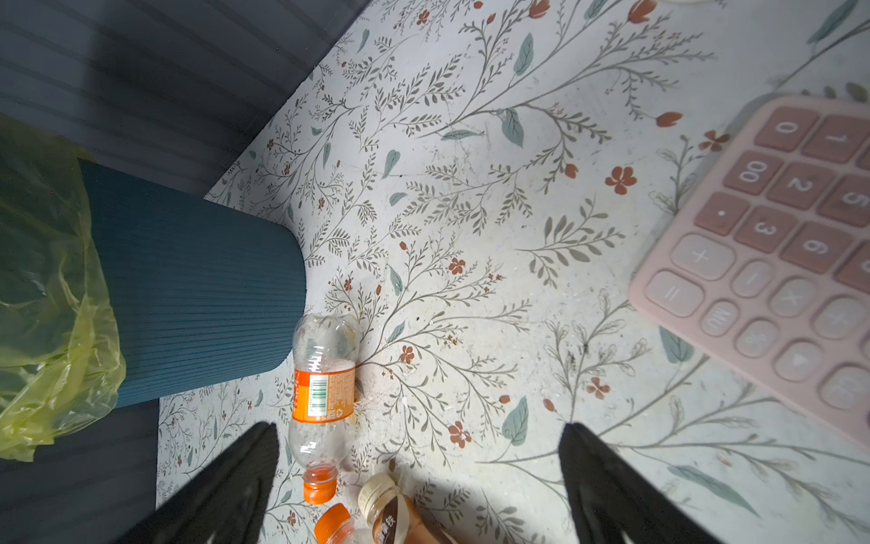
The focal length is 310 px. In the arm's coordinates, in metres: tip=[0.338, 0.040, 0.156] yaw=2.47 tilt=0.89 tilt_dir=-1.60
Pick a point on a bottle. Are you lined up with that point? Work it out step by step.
Bottle: at (327, 335)
Spot straight below the gripper: (542, 379)
Error right in the picture ≈ -0.180 m
Error up in the picture ≈ 0.029 m
Picture right, in the arm's axes = (cos(yaw), sin(yaw)) = (cos(2.47), sin(2.47)) = (-0.783, 0.622)
Picture up, in the arm's axes = (-sin(yaw), cos(yaw)) = (-0.622, -0.783)
Move = error right × picture right + error up × picture up = -0.180 × (-0.783, 0.622) + 0.029 × (-0.622, -0.783) = (0.123, -0.135) m
New position = tip + move = (0.338, 0.040) + (0.123, -0.135) = (0.461, -0.095) m
Distance to move = √(0.123² + (-0.135)²) = 0.183 m
Lined up (within 0.02 m)? 0.183 ≥ 0.02, so no
